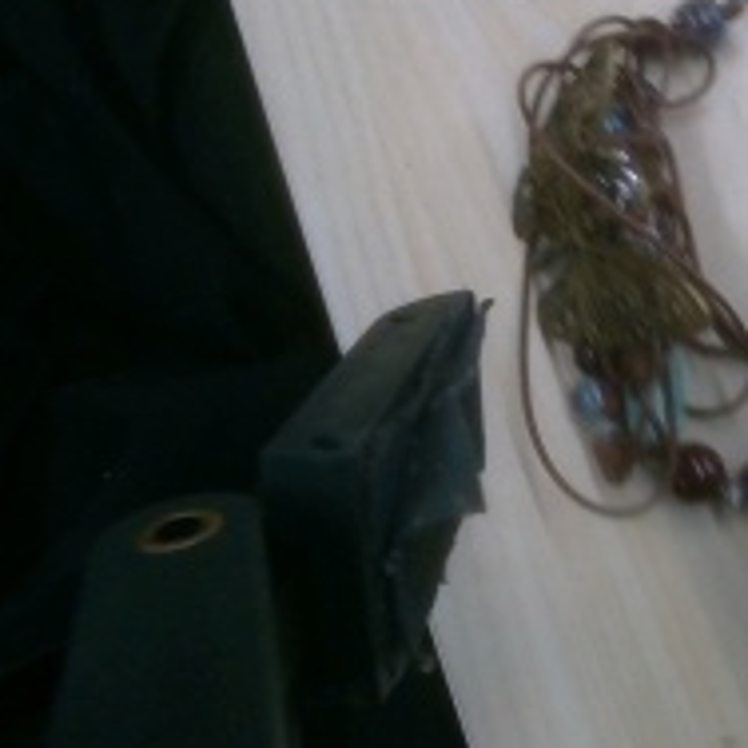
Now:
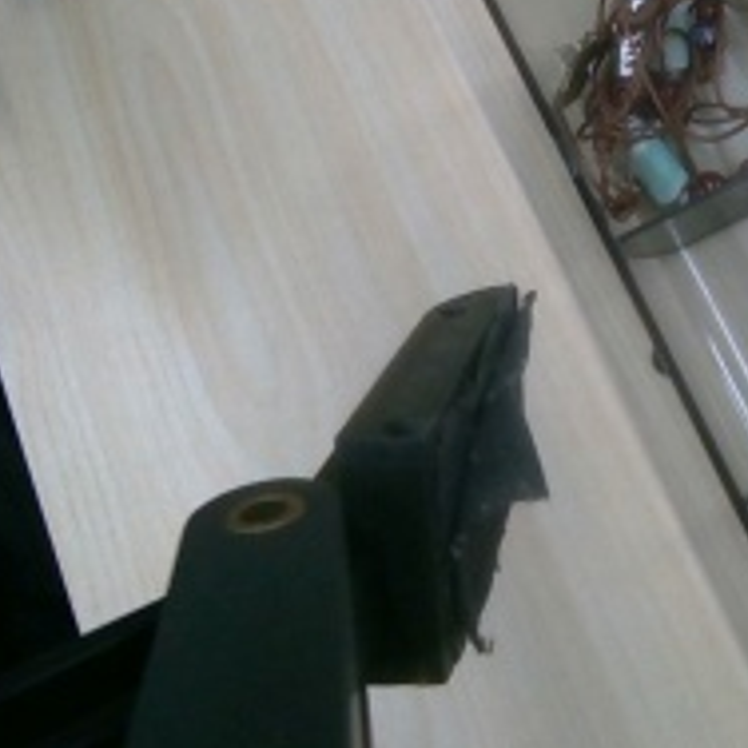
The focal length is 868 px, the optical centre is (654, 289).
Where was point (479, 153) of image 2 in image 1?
out of view
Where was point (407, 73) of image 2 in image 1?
out of view
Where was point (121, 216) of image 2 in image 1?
out of view
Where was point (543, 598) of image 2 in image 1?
out of view
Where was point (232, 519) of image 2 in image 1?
on the gripper
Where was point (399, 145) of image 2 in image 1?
out of view
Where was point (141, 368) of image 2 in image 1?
out of view
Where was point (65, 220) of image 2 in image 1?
out of view
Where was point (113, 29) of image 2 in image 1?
out of view
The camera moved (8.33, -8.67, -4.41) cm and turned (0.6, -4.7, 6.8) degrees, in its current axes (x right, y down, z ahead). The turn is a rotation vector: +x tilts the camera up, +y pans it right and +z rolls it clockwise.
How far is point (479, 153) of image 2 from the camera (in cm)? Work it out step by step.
In image 1: out of view, so can't triangulate
Depth ≈ 21.7 cm
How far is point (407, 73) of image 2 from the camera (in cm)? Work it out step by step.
In image 1: out of view, so can't triangulate
Depth ≈ 22.4 cm
